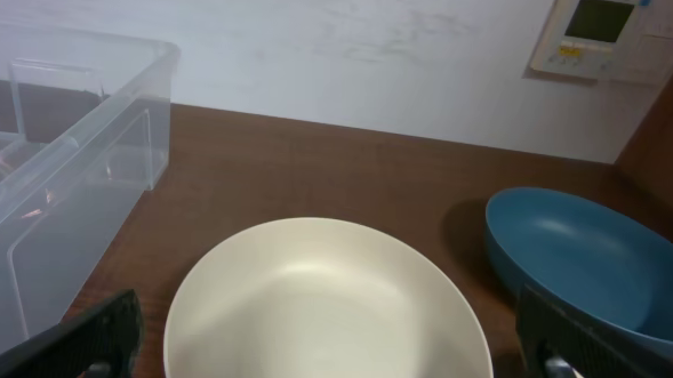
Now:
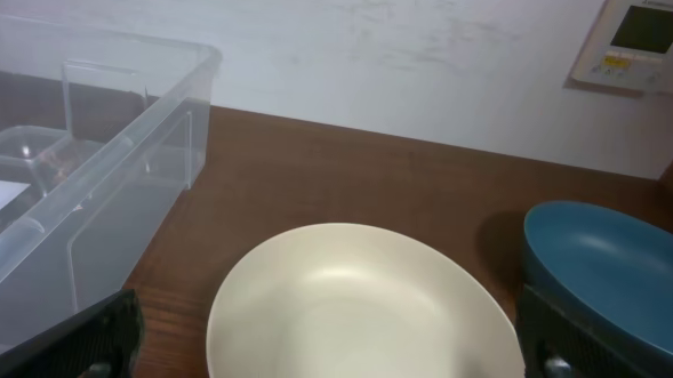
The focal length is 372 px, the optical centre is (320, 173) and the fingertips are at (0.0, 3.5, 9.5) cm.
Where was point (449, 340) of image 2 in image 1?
[415, 330]
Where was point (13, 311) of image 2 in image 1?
out of view
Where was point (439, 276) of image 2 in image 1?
[405, 267]
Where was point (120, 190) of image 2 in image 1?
[71, 193]
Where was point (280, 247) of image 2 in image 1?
[243, 244]
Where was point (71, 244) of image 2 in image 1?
[11, 252]
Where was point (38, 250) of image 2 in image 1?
out of view
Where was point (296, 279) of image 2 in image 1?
[259, 276]
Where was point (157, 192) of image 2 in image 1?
[115, 194]
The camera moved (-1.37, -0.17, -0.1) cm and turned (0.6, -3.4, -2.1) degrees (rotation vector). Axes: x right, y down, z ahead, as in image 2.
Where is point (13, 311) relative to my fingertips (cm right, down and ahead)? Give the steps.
Match in image 1: out of view, so can't triangulate
Depth by eye ≈ 16.6 cm
Right of the camera ≈ -13.9 cm
Down from the camera ≈ 6.2 cm
Offset = (right, down, depth) - fingertips = (-13.9, 6.2, 16.6) - (0.0, 3.5, 9.5) = (-13.9, 2.7, 7.1) cm
If I closed now, would that point be between the fingertips? no
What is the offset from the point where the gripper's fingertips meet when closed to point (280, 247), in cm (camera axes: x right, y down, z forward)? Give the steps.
Match in image 1: (243, 244)
Lens distortion: small
Without the rotation = (243, 244) rotated by (-0.6, 3.4, 2.1) degrees = (263, 245)
Disparity in x = 263 - 280 = -17 px
Pixels from centre = 263 - 320 = -57 px
Depth = (focal length · move right - pixels from centre · move ahead) / disparity = (372 · (-1.37) - (-57) · (-0.1)) / (-17) = (-509.64 - 5.7) / (-17) = -515.34 / (-17) = 30.3 cm
Right of the camera = (x - centre x) · depth / focal length = (280 - 320) · 30.3 / 372 = -3.3 cm
Down from the camera = (y - centre y) · depth / focal length = (247 - 173) · 30.3 / 372 = 6.0 cm
Offset = (right, down, depth) - fingertips = (-3.3, 6.0, 30.3) - (0.0, 3.5, 9.5) = (-3.3, 2.5, 20.8) cm
If I closed now, would that point be between the fingertips? no
